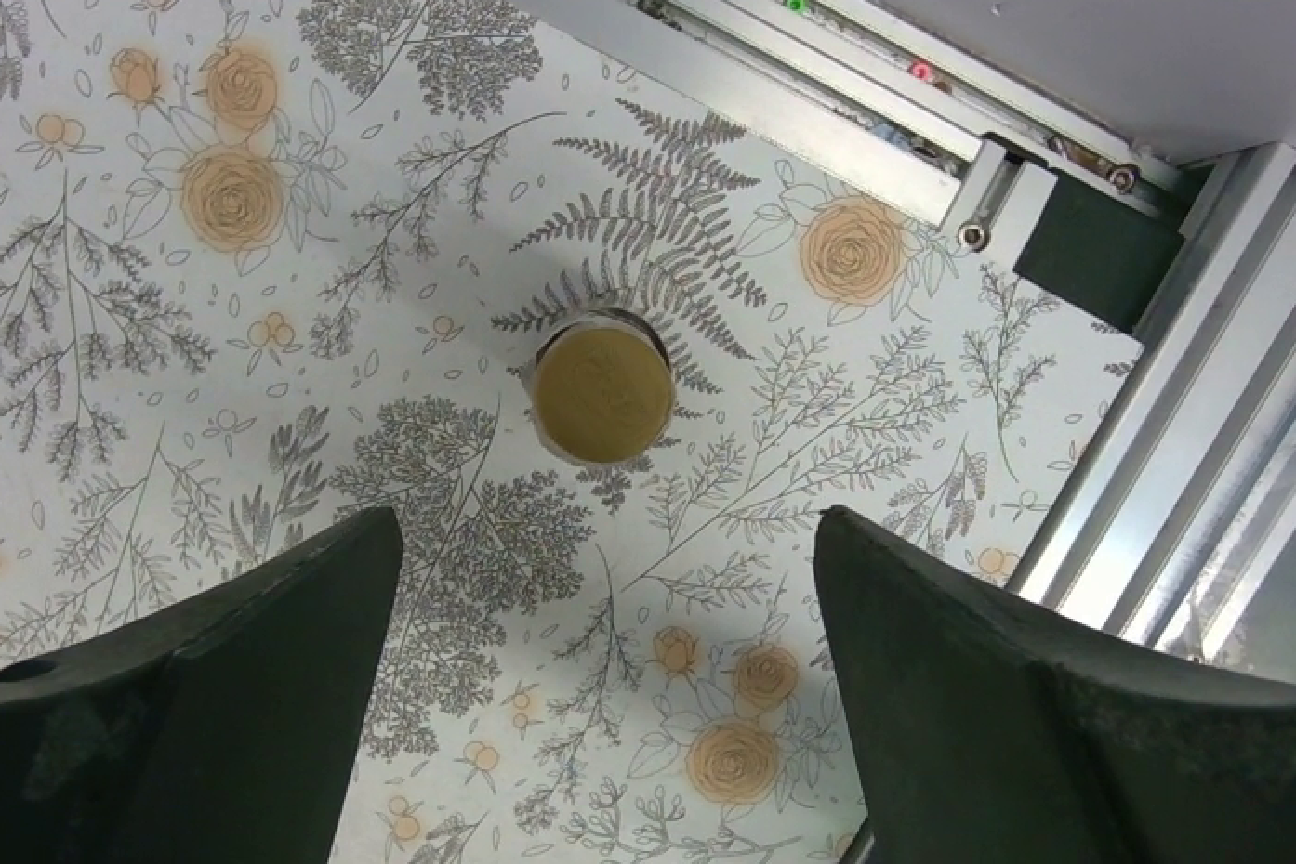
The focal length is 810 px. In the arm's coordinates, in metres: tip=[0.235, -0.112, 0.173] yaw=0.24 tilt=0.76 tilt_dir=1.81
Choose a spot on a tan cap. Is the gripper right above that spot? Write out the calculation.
Tan cap: at (603, 376)
Going straight down, the gripper lands at: (606, 422)
Error right in the picture ≈ -0.001 m
Error up in the picture ≈ 0.027 m
Picture right, in the arm's axes = (cos(yaw), sin(yaw)) = (cos(0.24), sin(0.24)) = (0.971, 0.238)
Picture up, in the arm's axes = (-sin(yaw), cos(yaw)) = (-0.238, 0.971)
Move = error right × picture right + error up × picture up = -0.001 × (0.971, 0.238) + 0.027 × (-0.238, 0.971) = (-0.007, 0.026) m
Target = tip + move = (0.235, -0.112) + (-0.007, 0.026) = (0.228, -0.086) m
Length of the move = √((-0.007)² + 0.026²) = 0.027 m
Lined up (within 0.02 m)? 0.027 ≥ 0.02, so no
